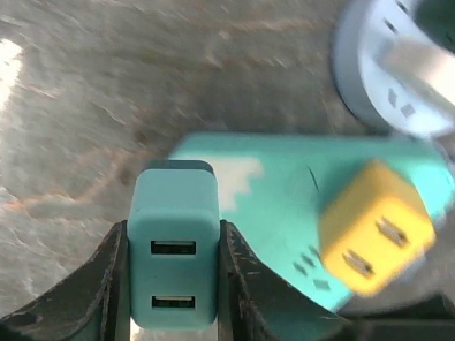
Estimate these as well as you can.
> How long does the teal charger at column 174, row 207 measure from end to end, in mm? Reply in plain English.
Taking its longest dimension, the teal charger at column 174, row 207 measures about 56 mm.
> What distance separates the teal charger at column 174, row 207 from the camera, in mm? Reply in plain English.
From the viewpoint of this photo, the teal charger at column 174, row 207 is 125 mm away.
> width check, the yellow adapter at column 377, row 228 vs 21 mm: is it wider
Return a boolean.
True
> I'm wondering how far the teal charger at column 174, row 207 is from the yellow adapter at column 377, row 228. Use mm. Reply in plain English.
In the real scene, the yellow adapter at column 377, row 228 and the teal charger at column 174, row 207 are separated by 85 mm, point to point.
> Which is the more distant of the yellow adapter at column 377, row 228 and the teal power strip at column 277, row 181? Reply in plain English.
Between the teal power strip at column 277, row 181 and the yellow adapter at column 377, row 228, the one that lies farther from the camera is the teal power strip.
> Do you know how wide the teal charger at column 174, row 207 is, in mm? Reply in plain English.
For the teal charger at column 174, row 207, the width is 25 mm.
